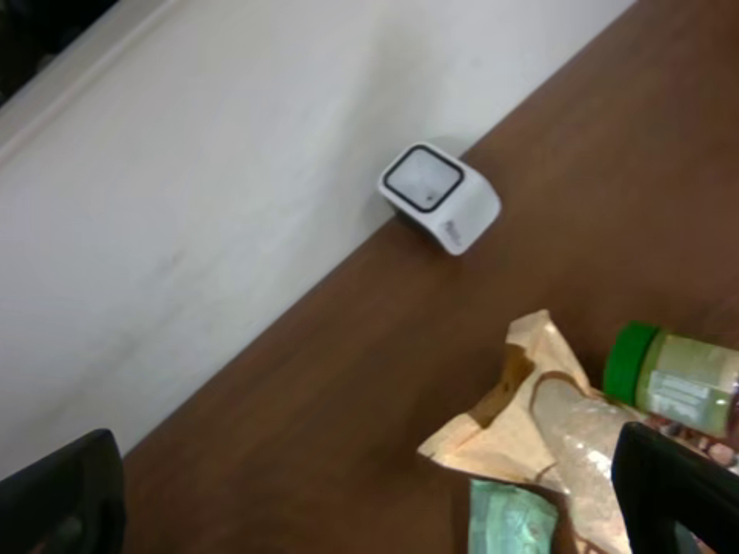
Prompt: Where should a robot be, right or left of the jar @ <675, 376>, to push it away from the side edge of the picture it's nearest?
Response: Right.

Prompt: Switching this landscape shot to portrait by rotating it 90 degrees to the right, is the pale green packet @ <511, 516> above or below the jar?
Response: Above.

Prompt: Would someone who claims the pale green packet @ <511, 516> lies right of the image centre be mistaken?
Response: No.

